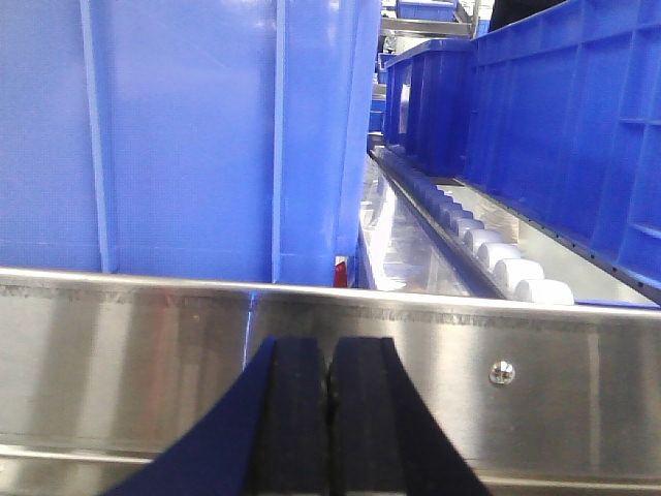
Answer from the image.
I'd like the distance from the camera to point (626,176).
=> 0.30m
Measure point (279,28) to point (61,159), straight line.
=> 0.10m
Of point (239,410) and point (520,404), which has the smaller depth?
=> point (239,410)
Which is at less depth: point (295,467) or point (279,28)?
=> point (295,467)
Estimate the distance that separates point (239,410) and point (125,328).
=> 0.14m
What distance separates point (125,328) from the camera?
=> 0.20m
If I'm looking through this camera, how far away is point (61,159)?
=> 0.21m
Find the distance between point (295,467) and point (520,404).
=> 0.16m
